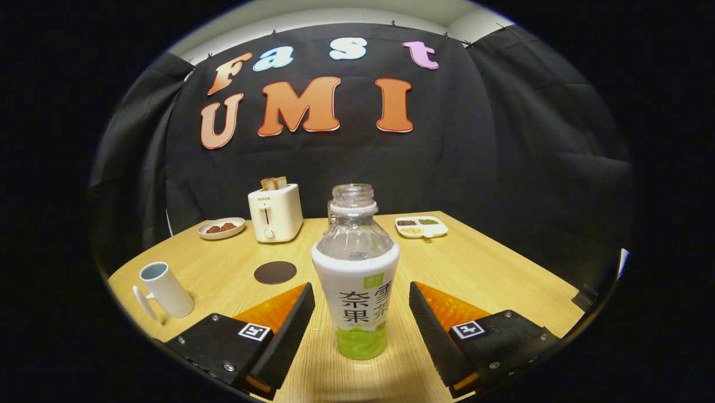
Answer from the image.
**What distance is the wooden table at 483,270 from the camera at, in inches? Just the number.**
11.7

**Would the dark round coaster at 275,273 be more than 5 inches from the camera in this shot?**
yes

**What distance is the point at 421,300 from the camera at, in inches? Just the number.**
4.3

